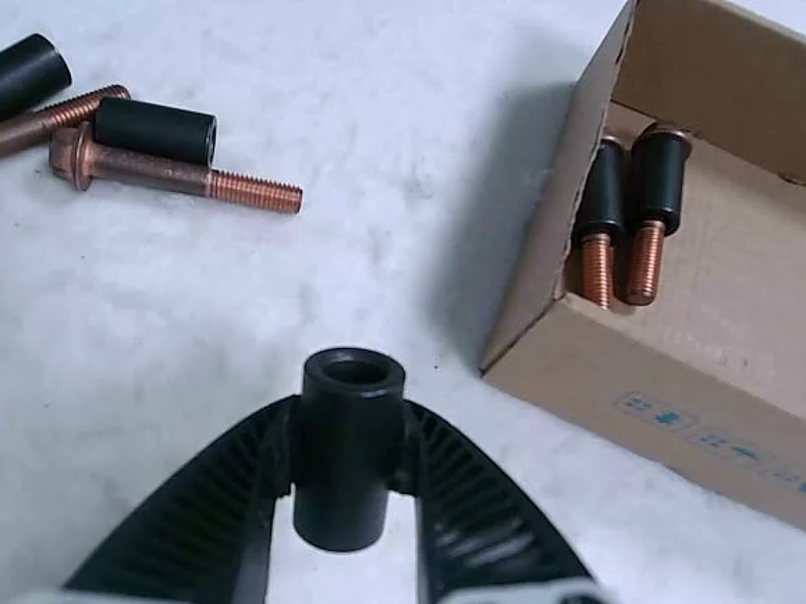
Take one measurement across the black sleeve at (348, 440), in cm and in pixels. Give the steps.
Actual span ≈ 4.2 cm
Edges: (341, 553), (354, 349)
Span in the image = √((354 − 341)² + (553 − 349)²) = 204 px
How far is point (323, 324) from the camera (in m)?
0.190
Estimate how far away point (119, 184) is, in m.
0.199
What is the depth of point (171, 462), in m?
0.163
